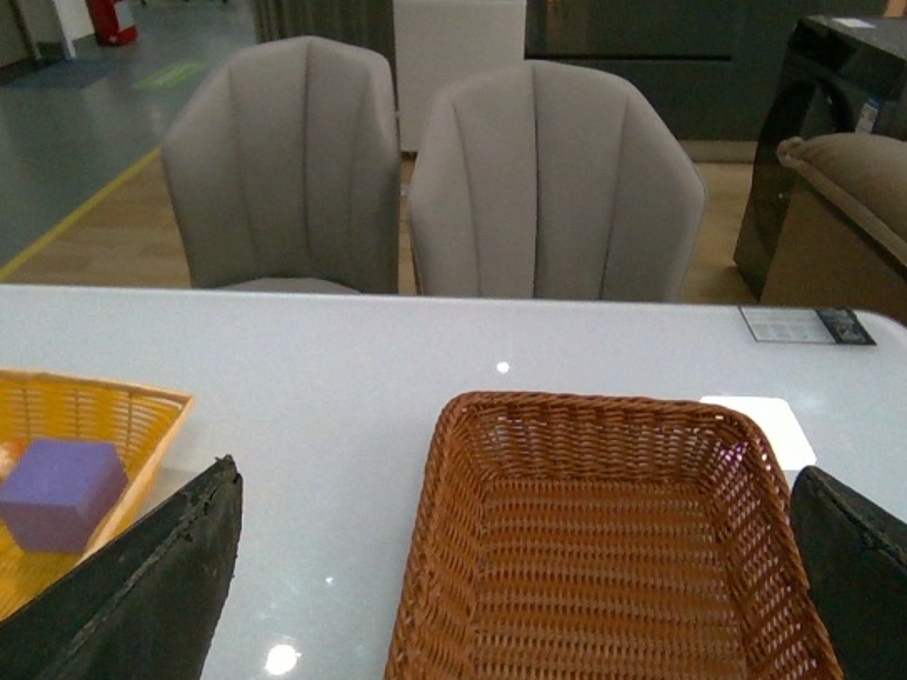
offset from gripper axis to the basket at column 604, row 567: 9.3 cm to the right, 31.1 cm down
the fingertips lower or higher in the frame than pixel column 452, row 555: higher
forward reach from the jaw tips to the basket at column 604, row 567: 25.1 cm
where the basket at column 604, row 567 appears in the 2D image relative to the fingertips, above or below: below
